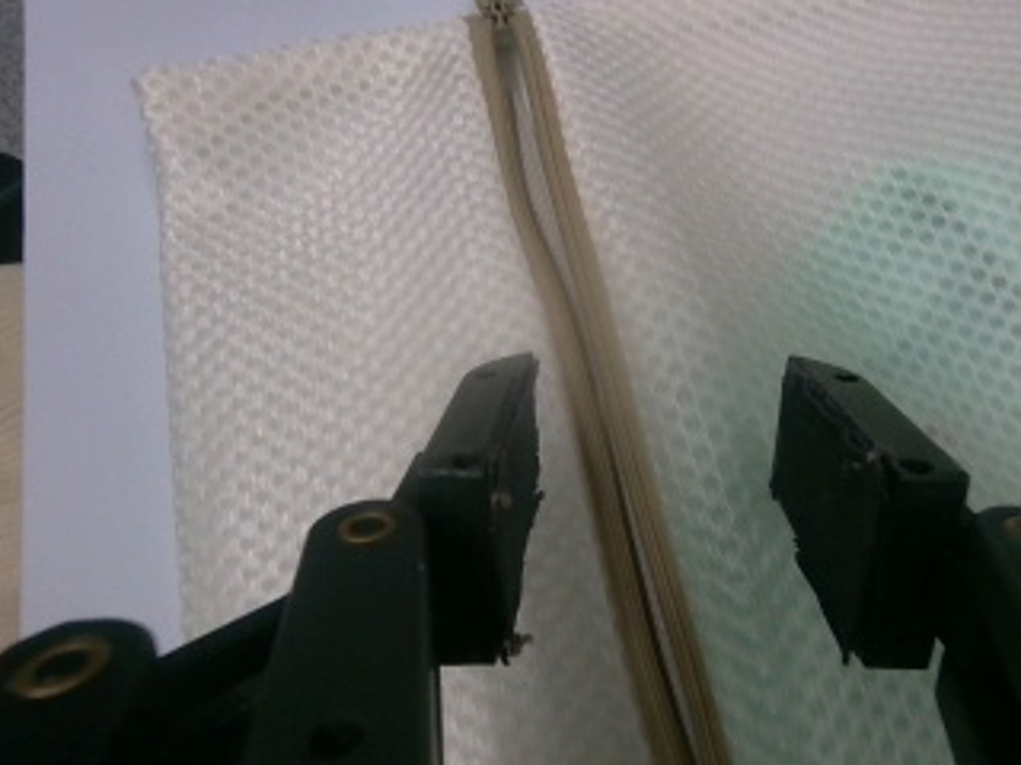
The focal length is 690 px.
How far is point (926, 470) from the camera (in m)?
0.073
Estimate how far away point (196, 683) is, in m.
0.063
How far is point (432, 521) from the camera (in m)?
0.075
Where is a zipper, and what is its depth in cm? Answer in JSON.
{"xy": [681, 721], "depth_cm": 12.3}
